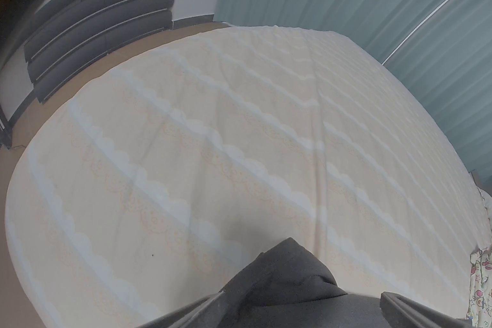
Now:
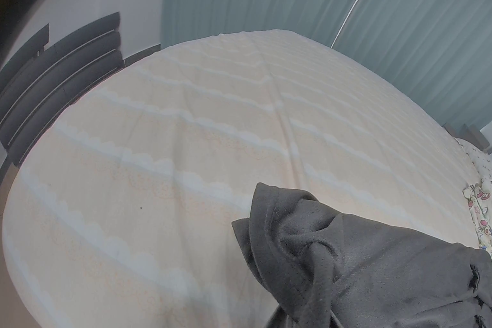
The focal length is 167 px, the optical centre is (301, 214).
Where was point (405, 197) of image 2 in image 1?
[414, 269]
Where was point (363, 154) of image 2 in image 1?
[388, 218]
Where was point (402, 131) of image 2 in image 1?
[432, 184]
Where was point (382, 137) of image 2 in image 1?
[412, 194]
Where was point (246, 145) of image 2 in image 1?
[273, 196]
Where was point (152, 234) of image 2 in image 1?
[164, 289]
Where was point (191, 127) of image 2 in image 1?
[217, 157]
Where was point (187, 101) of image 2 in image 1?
[219, 114]
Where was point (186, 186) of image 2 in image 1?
[202, 241]
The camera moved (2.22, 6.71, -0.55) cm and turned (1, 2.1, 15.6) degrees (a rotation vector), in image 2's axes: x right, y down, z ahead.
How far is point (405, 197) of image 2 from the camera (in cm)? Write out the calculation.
Match in image 1: (414, 269)
Lens distortion: too large to triangulate
Estimated depth ≈ 23.6 cm
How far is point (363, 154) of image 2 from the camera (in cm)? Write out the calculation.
Match in image 1: (388, 218)
Lens distortion: too large to triangulate
Estimated depth ≈ 23.8 cm
